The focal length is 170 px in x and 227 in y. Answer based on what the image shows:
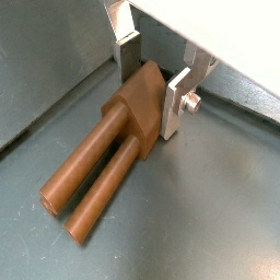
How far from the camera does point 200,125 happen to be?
14.9cm

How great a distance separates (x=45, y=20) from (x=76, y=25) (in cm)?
2.7

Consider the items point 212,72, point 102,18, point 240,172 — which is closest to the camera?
point 240,172

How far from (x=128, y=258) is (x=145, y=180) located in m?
0.04

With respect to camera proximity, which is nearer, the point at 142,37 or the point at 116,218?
the point at 116,218

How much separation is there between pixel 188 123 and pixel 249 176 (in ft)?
0.18

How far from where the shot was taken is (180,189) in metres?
0.12

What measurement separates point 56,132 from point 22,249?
0.07m

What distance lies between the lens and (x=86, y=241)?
0.324ft

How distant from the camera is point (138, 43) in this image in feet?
0.48

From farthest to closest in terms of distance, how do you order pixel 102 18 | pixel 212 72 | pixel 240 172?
pixel 102 18, pixel 212 72, pixel 240 172

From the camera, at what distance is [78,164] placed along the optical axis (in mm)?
99

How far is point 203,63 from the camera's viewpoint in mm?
106

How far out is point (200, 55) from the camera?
105mm

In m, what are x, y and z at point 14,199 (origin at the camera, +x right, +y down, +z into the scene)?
(-0.080, 0.029, 0.111)

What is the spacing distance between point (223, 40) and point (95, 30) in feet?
0.49

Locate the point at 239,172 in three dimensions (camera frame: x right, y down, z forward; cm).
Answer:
(7.5, 1.7, 12.5)

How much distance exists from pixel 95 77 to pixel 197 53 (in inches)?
4.34

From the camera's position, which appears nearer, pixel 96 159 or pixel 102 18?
pixel 96 159

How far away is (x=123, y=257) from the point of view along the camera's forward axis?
95 mm

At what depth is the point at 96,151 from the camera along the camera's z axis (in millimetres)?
107

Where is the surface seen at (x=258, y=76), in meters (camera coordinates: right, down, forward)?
(0.043, -0.017, 0.060)

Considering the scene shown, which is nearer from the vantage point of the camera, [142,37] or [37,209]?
[37,209]
